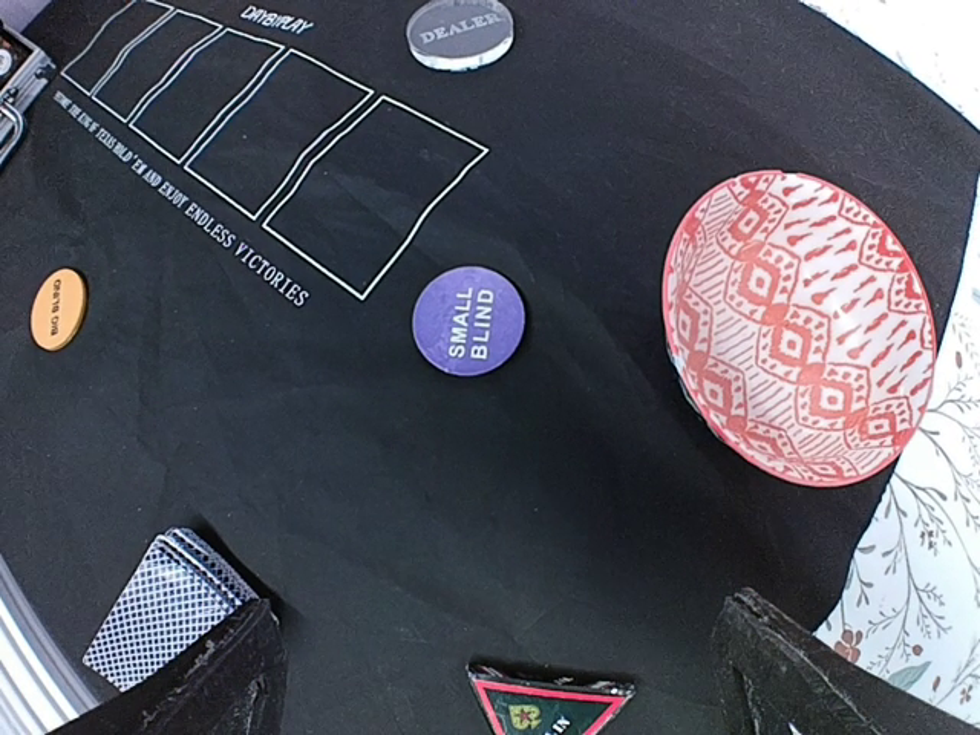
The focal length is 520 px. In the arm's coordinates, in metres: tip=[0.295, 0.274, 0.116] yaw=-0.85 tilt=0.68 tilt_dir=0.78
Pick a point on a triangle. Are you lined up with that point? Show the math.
Triangle: at (518, 705)
Going straight down, the gripper lands at: (512, 560)
Offset right in the image ≈ 0.000 m
Offset up in the image ≈ -0.060 m
Image right, in the arm's axes = (cos(yaw), sin(yaw)) = (cos(-0.85), sin(-0.85)) = (0.660, -0.751)
Image up, in the arm's axes = (-sin(yaw), cos(yaw)) = (0.751, 0.660)
Move = offset right * image right + offset up * image up = 0.000 * (0.660, -0.751) + (-0.060) * (0.751, 0.660) = (-0.045, -0.040) m
Goal = tip + move = (0.295, 0.274) + (-0.045, -0.040) = (0.250, 0.234) m
Length of the move = sqrt((-0.045)^2 + (-0.040)^2) = 0.060 m
Lined up (within 0.02 m)? 0.060 >= 0.02, so no
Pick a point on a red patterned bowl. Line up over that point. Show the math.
Red patterned bowl: at (798, 314)
Going straight down, the gripper lands at: (512, 560)
Offset right in the image ≈ 0.128 m
Offset up in the image ≈ 0.094 m
Image right, in the arm's axes = (cos(yaw), sin(yaw)) = (cos(-0.85), sin(-0.85)) = (0.660, -0.751)
Image up, in the arm's axes = (-sin(yaw), cos(yaw)) = (0.751, 0.660)
Move = offset right * image right + offset up * image up = 0.128 * (0.660, -0.751) + 0.094 * (0.751, 0.660) = (0.155, -0.034) m
Goal = tip + move = (0.295, 0.274) + (0.155, -0.034) = (0.450, 0.240) m
Length of the move = sqrt(0.155^2 + (-0.034)^2) = 0.159 m
Lined up before the move (within 0.02 m)? 0.159 >= 0.02, so no
